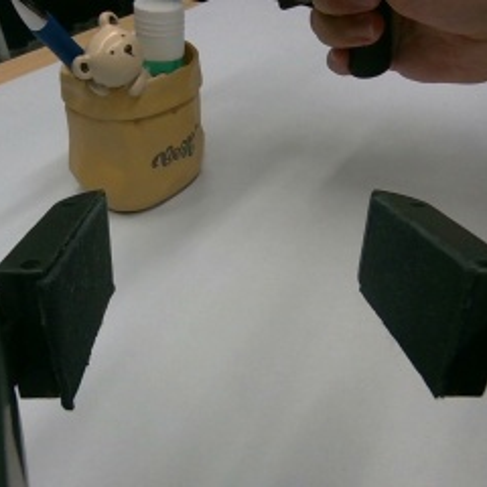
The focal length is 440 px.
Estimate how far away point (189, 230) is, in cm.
25.5
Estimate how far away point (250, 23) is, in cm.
51.3
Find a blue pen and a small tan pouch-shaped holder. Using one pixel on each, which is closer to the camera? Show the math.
Blue pen: at (37, 19), depth ≈ 18.1 cm
Small tan pouch-shaped holder: at (136, 134), depth ≈ 23.4 cm
Comparison: 18.1 < 23.4
Closer: blue pen
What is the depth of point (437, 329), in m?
0.085
